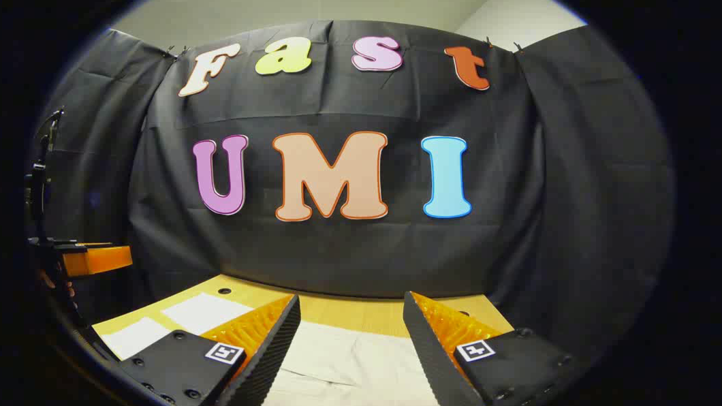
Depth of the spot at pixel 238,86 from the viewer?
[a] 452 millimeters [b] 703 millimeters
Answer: [b] 703 millimeters
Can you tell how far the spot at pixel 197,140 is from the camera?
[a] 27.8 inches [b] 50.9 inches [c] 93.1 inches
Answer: [a] 27.8 inches
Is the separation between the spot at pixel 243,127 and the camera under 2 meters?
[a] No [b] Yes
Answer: [b] Yes
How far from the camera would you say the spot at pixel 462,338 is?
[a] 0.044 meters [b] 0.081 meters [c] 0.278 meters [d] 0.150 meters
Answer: [b] 0.081 meters
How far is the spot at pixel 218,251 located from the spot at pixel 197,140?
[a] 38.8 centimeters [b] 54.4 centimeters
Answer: [b] 54.4 centimeters
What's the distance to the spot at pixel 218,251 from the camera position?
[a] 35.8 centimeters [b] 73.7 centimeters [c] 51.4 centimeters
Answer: [b] 73.7 centimeters
